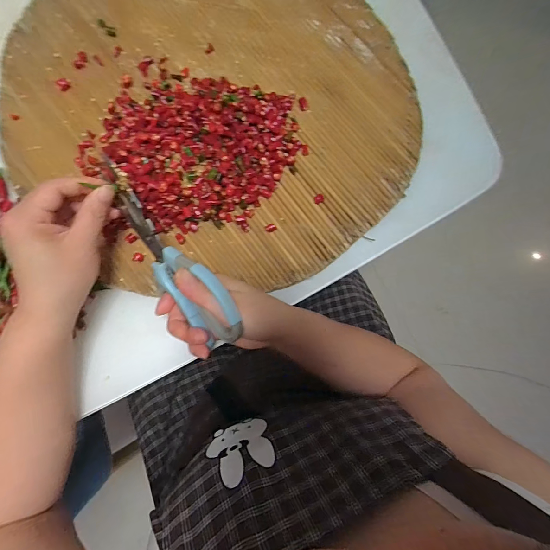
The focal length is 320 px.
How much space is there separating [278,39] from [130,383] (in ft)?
1.435

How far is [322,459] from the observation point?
0.899 feet

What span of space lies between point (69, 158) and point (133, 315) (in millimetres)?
191

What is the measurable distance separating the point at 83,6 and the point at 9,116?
163mm

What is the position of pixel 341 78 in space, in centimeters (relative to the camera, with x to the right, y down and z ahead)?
(8.0, -24.0, 38.4)

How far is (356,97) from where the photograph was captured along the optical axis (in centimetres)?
38.4

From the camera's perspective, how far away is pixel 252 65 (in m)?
0.381

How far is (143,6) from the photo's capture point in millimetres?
383

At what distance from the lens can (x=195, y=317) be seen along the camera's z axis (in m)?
0.308

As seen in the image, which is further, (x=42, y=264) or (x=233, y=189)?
(x=233, y=189)

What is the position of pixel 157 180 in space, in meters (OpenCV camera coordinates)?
(-0.127, -0.103, 0.343)

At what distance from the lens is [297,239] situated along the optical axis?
1.175ft

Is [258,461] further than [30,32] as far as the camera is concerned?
No

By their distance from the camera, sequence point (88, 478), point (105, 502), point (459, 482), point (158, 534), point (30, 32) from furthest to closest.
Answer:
1. point (88, 478)
2. point (105, 502)
3. point (30, 32)
4. point (158, 534)
5. point (459, 482)

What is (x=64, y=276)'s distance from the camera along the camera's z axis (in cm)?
26.1

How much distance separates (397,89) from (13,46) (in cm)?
45.9

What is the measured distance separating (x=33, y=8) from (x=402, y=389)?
2.097ft

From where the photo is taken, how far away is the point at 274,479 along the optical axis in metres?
0.265

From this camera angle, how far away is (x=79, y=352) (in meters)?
0.334

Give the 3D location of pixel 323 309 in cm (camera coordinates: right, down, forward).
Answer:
(9.2, 6.6, 60.1)

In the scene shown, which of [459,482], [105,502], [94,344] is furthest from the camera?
[105,502]

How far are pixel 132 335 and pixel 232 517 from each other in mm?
203

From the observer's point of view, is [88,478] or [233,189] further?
[88,478]
